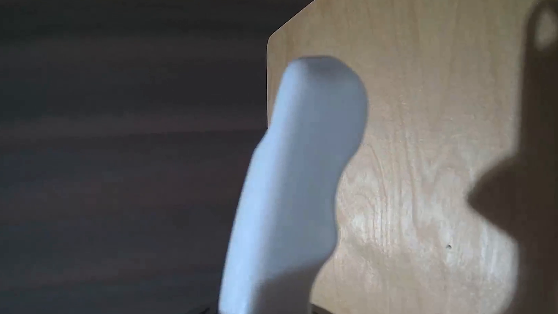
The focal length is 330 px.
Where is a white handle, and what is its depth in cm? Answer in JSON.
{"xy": [284, 230], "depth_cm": 8.2}
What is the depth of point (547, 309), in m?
0.10
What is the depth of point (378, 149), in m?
0.20
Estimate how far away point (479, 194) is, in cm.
13.4
